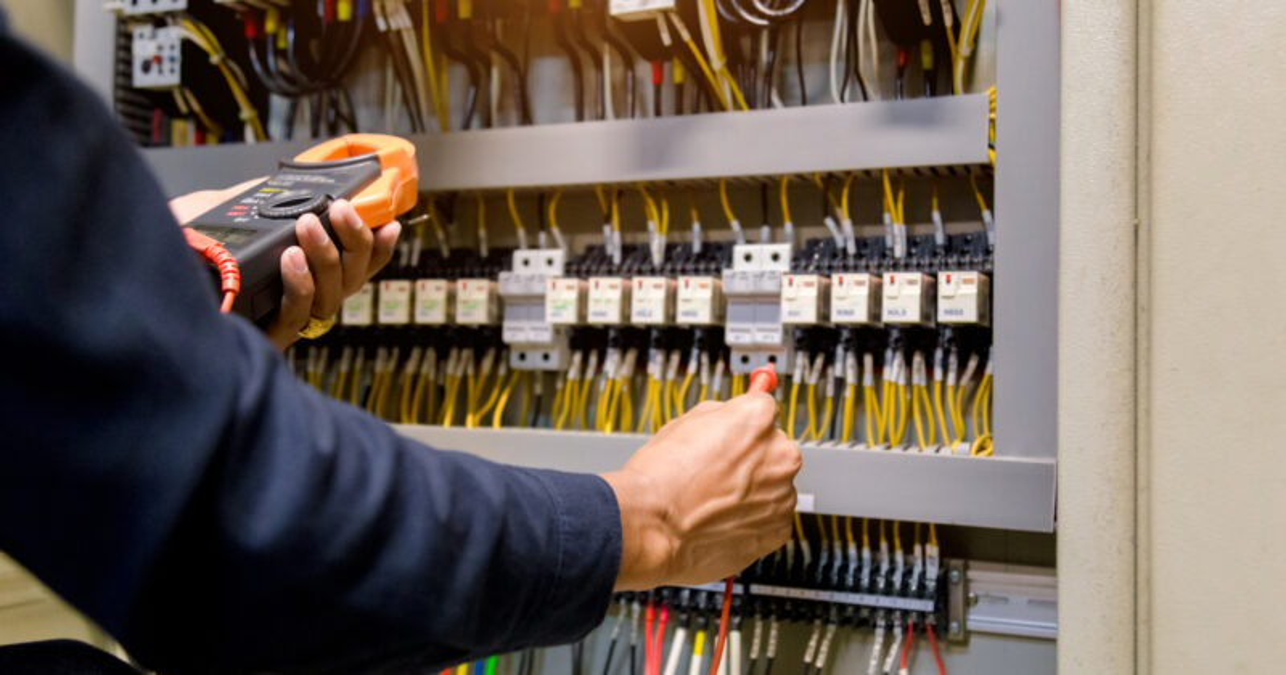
the row of terminal block at pixel [683, 301] length estimate: 540 mm.
the red wire at pixel [219, 264] camera distance: 822 mm.
the orange and black multimeter at pixel [301, 195] width estimate: 70 mm.
front-most of the orange and black multimeter at pixel [301, 195], the row of terminal block at pixel [683, 301]: The orange and black multimeter.
